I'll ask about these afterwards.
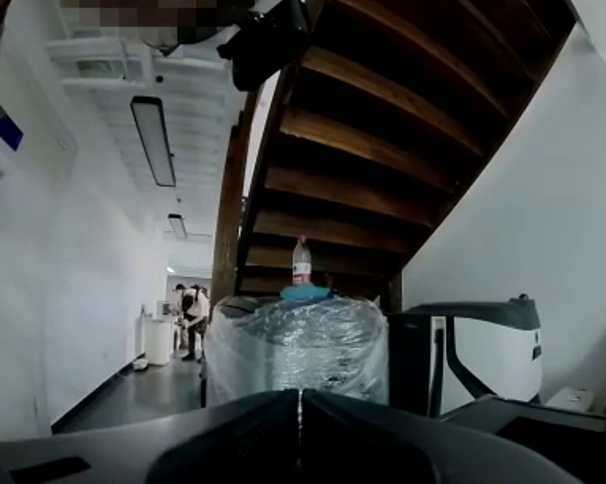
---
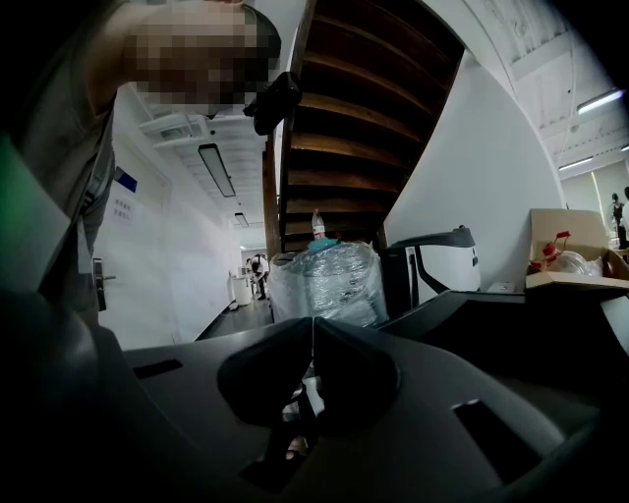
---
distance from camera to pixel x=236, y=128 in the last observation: 4 ft
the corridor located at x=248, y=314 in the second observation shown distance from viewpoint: 9 ft
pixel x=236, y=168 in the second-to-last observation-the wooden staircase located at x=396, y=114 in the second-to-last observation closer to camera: the wooden staircase located at x=396, y=114 in the second-to-last observation
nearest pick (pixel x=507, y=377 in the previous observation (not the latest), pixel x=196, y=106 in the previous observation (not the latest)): pixel x=507, y=377 in the previous observation (not the latest)
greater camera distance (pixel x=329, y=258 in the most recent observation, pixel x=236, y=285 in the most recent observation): pixel x=236, y=285 in the most recent observation
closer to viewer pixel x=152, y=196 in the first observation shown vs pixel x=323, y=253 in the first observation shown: pixel x=323, y=253 in the first observation shown
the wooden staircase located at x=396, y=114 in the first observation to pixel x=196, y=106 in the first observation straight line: 5 ft
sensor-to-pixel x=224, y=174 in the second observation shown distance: 6 ft
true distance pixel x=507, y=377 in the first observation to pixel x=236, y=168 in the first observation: 6 ft
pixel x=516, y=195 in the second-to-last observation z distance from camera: 3 ft
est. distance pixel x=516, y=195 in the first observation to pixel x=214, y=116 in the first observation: 7 ft
